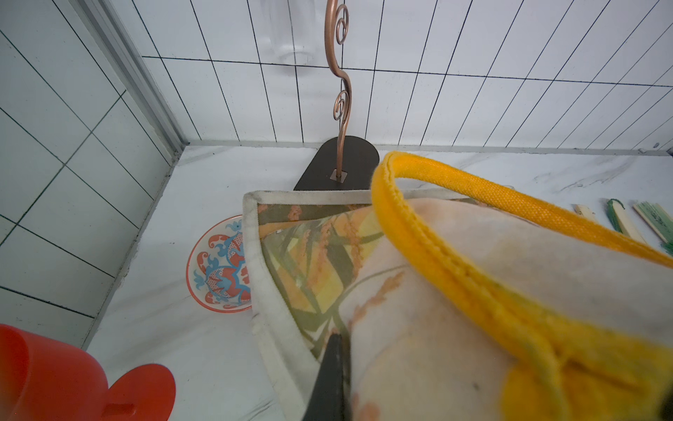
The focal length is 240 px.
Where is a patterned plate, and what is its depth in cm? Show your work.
Pixel: (218, 266)
Edges: (211, 228), (222, 312)
Size in pixels = √((222 - 211)² + (312 - 228)²) = 85 px
True size ≈ 10.1 cm
Distance from the camera = focal length · true size / size in pixels = 240 · 10.1 / 85 = 28.5 cm
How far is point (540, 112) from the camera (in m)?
0.483
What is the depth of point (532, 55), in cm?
39.7
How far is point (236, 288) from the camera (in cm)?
30.1
